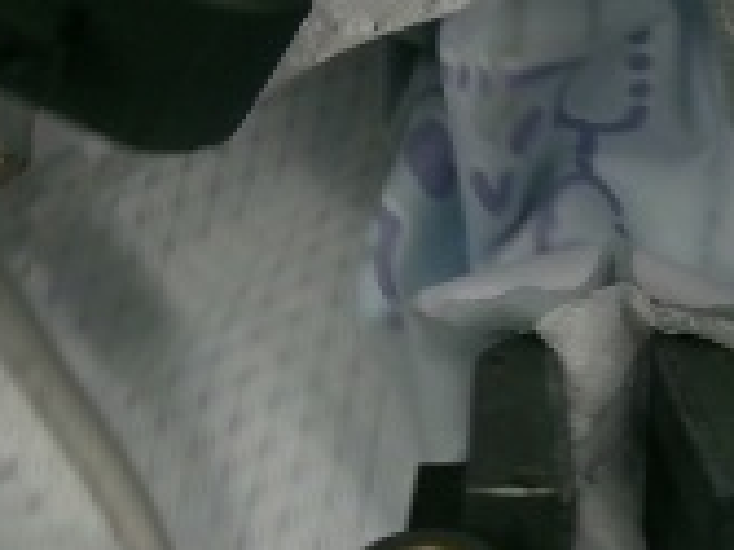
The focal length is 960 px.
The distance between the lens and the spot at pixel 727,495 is 7 centimetres.
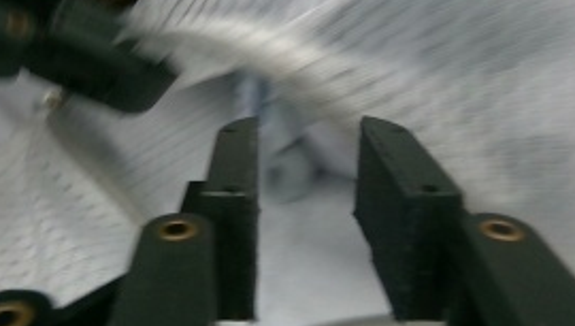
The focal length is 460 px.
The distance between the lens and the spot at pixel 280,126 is 18 centimetres.
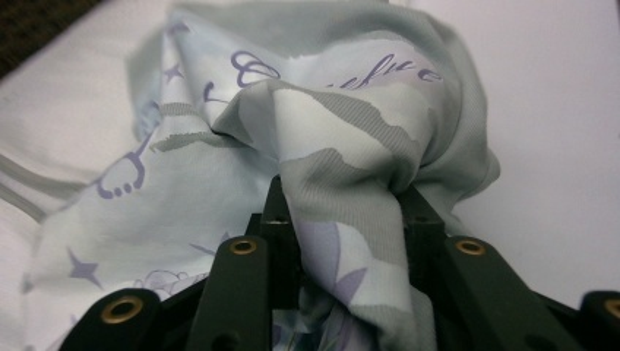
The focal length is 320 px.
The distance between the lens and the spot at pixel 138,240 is 16 centimetres.
